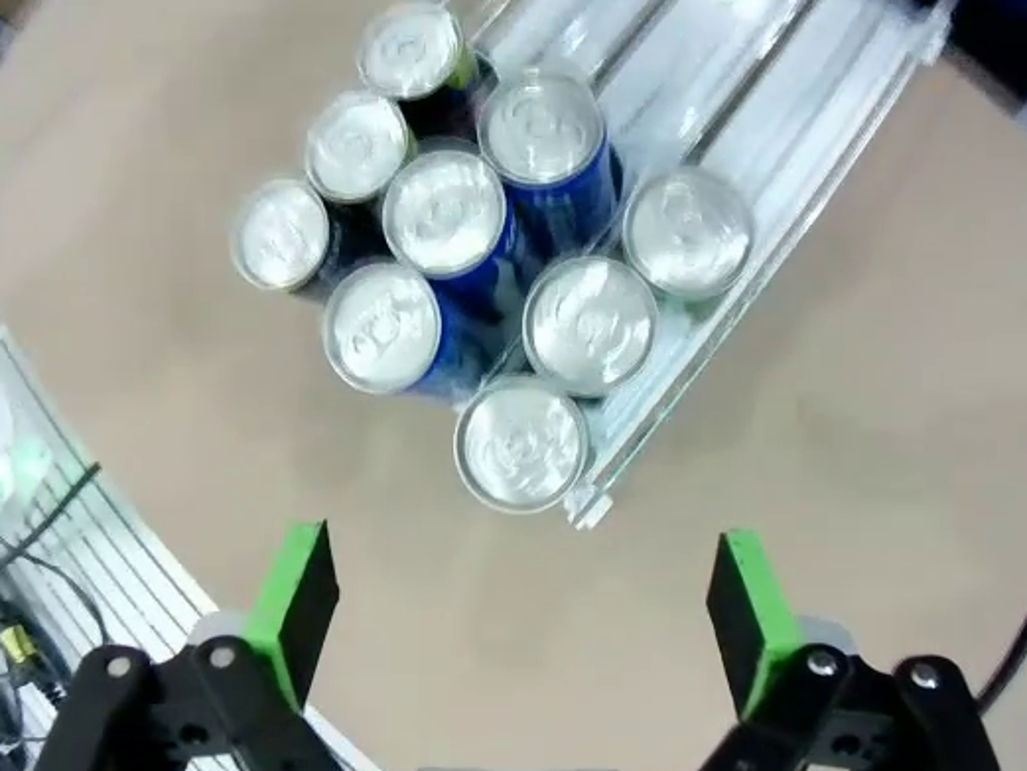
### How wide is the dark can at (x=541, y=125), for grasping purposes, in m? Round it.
Roughly 0.05 m.

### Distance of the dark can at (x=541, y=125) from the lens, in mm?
Roughly 280 mm.

